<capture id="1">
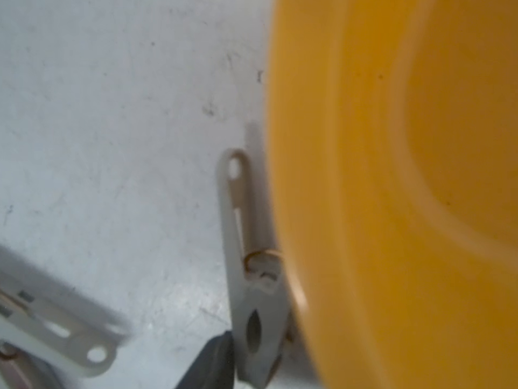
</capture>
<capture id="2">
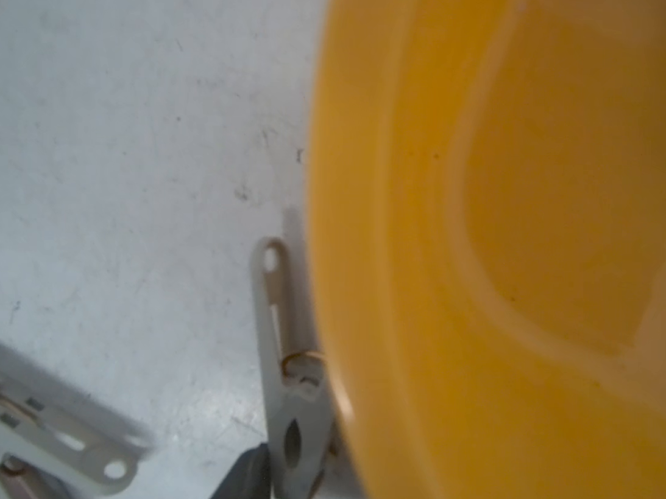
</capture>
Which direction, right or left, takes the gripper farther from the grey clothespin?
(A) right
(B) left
A
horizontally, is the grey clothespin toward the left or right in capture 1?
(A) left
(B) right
A
